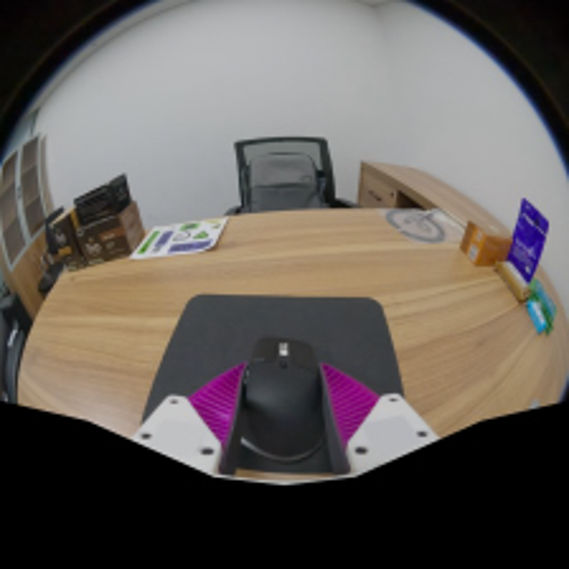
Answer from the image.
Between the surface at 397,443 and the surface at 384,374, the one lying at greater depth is the surface at 384,374.
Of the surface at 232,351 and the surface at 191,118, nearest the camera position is the surface at 232,351.
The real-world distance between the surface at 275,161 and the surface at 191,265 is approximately 62.5 cm.
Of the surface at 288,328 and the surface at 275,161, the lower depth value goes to the surface at 288,328.
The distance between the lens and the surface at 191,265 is 34.7 cm.
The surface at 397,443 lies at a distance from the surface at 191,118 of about 169.3 cm.
